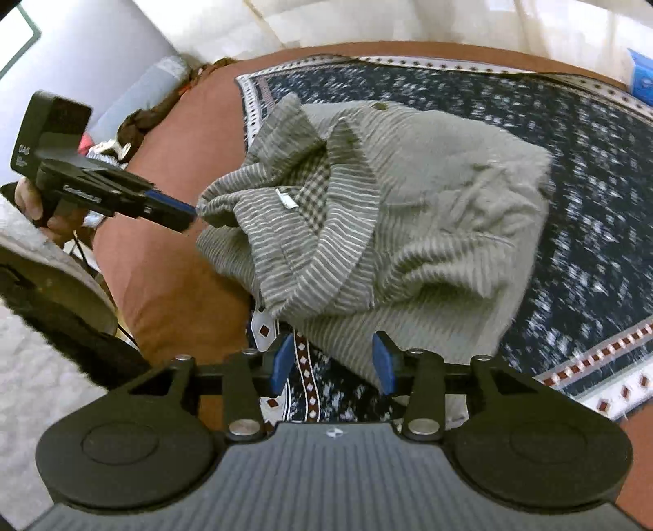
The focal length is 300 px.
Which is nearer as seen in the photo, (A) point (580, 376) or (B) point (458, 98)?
(A) point (580, 376)

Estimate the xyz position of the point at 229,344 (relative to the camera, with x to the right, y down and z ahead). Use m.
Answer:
(-0.088, 0.065, 0.255)

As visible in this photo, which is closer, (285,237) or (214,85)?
(285,237)

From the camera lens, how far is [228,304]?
0.276 m

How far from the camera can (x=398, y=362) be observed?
97 millimetres

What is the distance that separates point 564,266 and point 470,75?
0.293 m

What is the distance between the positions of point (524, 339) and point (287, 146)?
0.216m

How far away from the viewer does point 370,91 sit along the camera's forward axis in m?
0.367

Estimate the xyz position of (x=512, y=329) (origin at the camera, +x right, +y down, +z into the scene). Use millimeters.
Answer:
(122, 39, 174)

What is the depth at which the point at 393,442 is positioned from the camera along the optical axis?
0.053m

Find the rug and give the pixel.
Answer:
(592, 245)

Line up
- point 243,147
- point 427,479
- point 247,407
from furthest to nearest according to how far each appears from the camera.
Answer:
point 243,147, point 247,407, point 427,479

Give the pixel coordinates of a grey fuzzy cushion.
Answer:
(41, 402)

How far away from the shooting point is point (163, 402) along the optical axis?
6.0 centimetres

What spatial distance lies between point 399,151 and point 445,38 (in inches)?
16.78

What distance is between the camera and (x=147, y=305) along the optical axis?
1.078 ft

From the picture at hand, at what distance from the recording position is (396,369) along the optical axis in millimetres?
94

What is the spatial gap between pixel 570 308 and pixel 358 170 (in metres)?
0.176

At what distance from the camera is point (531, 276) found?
183mm
